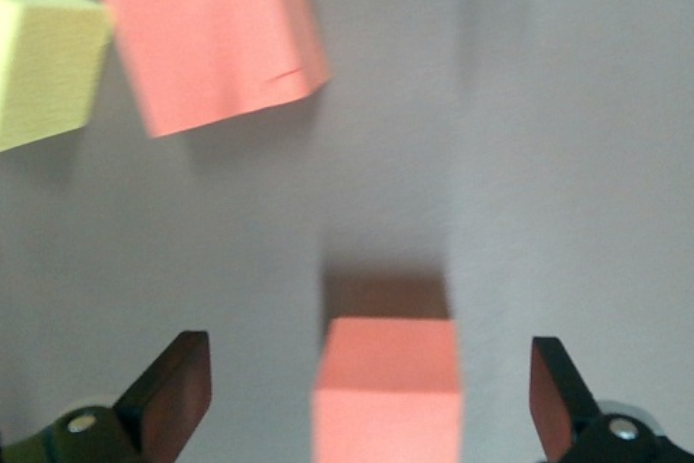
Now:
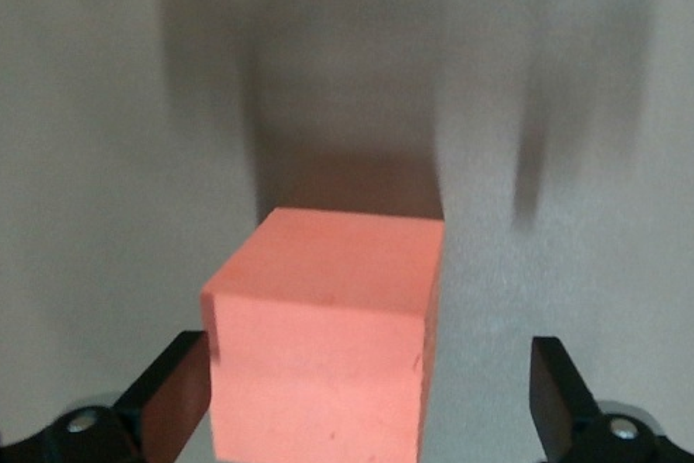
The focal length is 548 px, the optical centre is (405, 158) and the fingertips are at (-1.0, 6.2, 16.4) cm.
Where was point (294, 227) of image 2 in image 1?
[356, 332]
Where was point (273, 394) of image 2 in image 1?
[362, 455]
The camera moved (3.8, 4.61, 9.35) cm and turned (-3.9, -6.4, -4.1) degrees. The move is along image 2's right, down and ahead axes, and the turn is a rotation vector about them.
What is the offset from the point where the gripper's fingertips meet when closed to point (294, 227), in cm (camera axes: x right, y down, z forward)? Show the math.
Same point in image 1: (356, 332)
Lens distortion: small
Corrected for the turn = (356, 332) rotated by (3.9, 6.4, 4.1) degrees = (407, 289)
Parallax in x = 407 - 294 = 113 px
Pixels from centre = 407 - 405 = 2 px
Depth = (focal length × move right - pixels from centre × move ahead) / parallax = (548 × 3.8 - 2 × 9.35) / 113 = (2082.4 - 18.7) / 113 = 2063.7 / 113 = 18.3 cm
Right of the camera = (x - centre x) × depth / focal length = (294 - 405) × 18.3 / 548 = -3.7 cm
Down from the camera = (y - centre y) × depth / focal length = (227 - 158) × 18.3 / 548 = 2.3 cm
Offset = (right, down, depth) - fingertips = (-3.7, 2.3, 18.3) - (-1.0, 6.2, 16.4) = (-2.7, -3.9, 1.9) cm
Between the fingers? no
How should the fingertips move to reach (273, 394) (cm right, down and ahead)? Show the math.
Same point in image 1: (362, 455)
Lens distortion: small
Corrected for the turn = (362, 455) rotated by (3.9, 6.4, 4.1) degrees = (405, 406)
Parallax in x = 405 - 273 = 132 px
Pixels from centre = 405 - 405 = 0 px
Depth = (focal length × move right - pixels from centre × move ahead) / parallax = (548 × 3.8 - 0 × 9.35) / 132 = (2082.4 - 0) / 132 = 2082.4 / 132 = 15.8 cm
Right of the camera = (x - centre x) × depth / focal length = (273 - 405) × 15.8 / 548 = -3.8 cm
Down from the camera = (y - centre y) × depth / focal length = (394 - 158) × 15.8 / 548 = 6.8 cm
Offset = (right, down, depth) - fingertips = (-3.8, 6.8, 15.8) - (-1.0, 6.2, 16.4) = (-2.8, 0.6, -0.6) cm
Between the fingers? maybe
